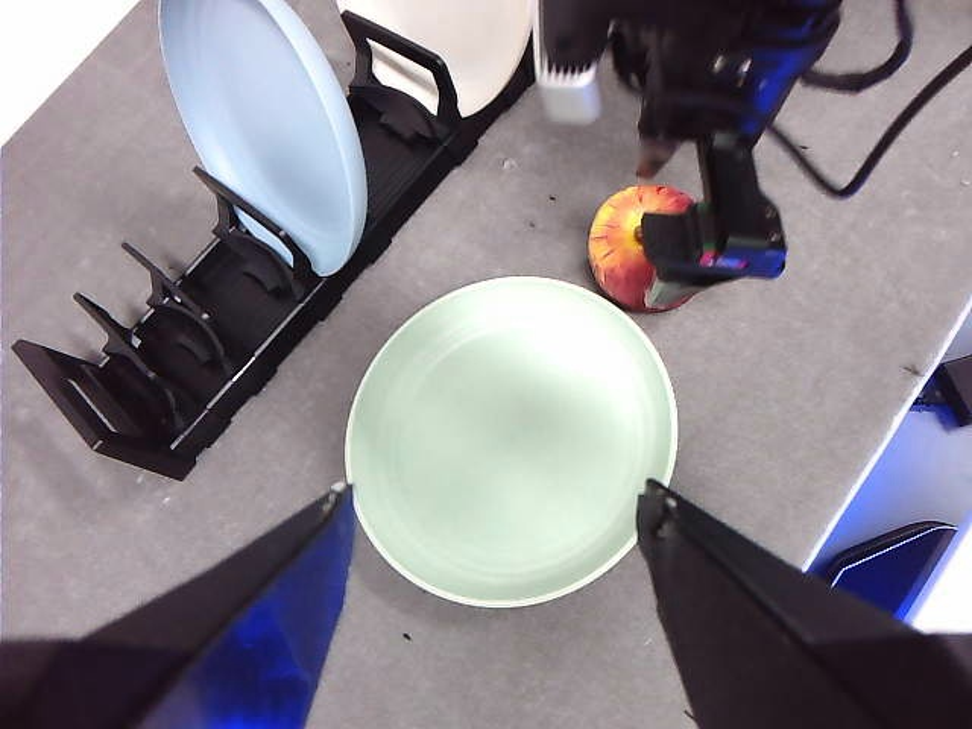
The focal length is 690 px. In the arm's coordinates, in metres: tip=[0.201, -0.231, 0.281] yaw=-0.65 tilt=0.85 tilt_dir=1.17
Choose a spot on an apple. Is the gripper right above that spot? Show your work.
Apple: pixel (615, 252)
Where the gripper would land: (640, 634)
Gap right in the picture ≈ 0.013 m, ignoring height (the point only appears left of the landing spot because of the viewpoint)
Gap up in the picture ≈ 0.198 m
Picture right, in the arm's axes = (cos(yaw), sin(yaw)) = (cos(-0.65), sin(-0.65)) = (0.796, -0.605)
Picture up, in the arm's axes = (-sin(yaw), cos(yaw)) = (0.605, 0.796)
Move = gap right · picture right + gap up · picture up = 0.013 · (0.796, -0.605) + 0.198 · (0.605, 0.796) = (0.130, 0.150) m
Goal = tip + move = (0.201, -0.231) + (0.130, 0.150) = (0.331, -0.081) m
Distance to move = √(0.130² + 0.150²) = 0.198 m
Lined up (within 0.02 m)? 0.198 ≥ 0.02, so no
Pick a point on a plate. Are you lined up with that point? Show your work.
Plate: pixel (512, 438)
Where the gripper would land: (640, 634)
Gap right in the picture ≈ -0.066 m
Gap up in the picture ≈ 0.115 m
Picture right, in the arm's axes = (cos(yaw), sin(yaw)) = (cos(-0.65), sin(-0.65)) = (0.796, -0.605)
Picture up, in the arm's axes = (-sin(yaw), cos(yaw)) = (0.605, 0.796)
Move = gap right · picture right + gap up · picture up = -0.066 · (0.796, -0.605) + 0.115 · (0.605, 0.796) = (0.017, 0.131) m
Goal = tip + move = (0.201, -0.231) + (0.017, 0.131) = (0.218, -0.100) m
Distance to move = √(0.017² + 0.131²) = 0.132 m
Lined up (within 0.02 m)? 0.132 ≥ 0.02, so no
